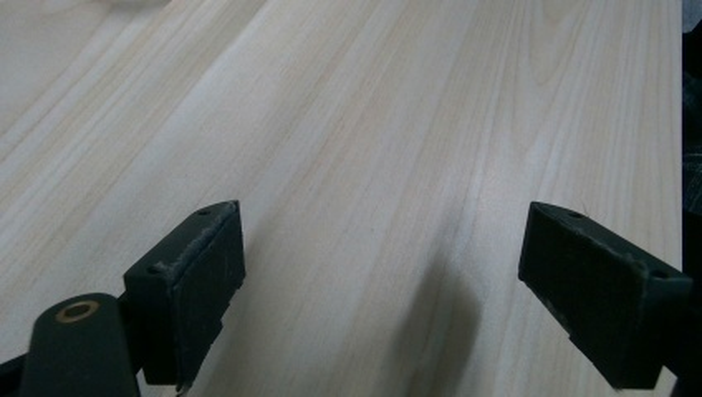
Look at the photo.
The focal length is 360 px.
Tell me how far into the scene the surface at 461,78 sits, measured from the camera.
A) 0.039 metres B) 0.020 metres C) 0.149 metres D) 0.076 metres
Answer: C
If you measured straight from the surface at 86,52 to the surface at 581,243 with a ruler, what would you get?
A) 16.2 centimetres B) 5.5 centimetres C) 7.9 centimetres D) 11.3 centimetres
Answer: A
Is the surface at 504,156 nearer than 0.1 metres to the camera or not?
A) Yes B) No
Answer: B
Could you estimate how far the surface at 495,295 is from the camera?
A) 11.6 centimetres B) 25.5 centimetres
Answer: A
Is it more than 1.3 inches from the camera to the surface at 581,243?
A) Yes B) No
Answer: A
